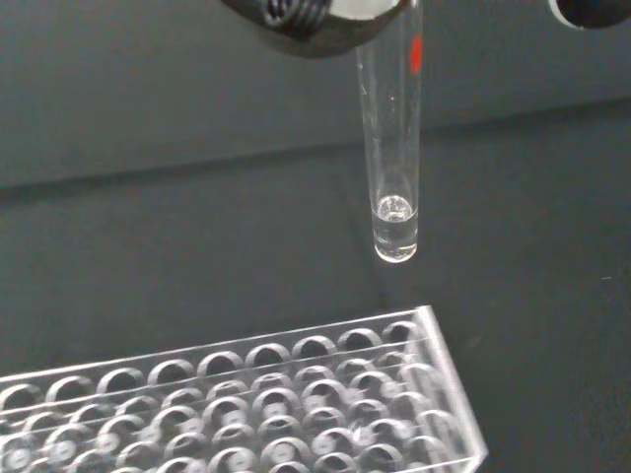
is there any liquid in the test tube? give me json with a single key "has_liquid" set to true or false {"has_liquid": true}
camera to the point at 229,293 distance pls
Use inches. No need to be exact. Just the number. 16
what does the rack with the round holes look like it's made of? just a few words clear plastic
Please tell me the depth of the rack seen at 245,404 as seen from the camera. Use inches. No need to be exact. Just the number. 14
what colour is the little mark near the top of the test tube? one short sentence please the mark is red.
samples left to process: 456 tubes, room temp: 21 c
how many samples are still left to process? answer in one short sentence there are 456 tubes left to process.
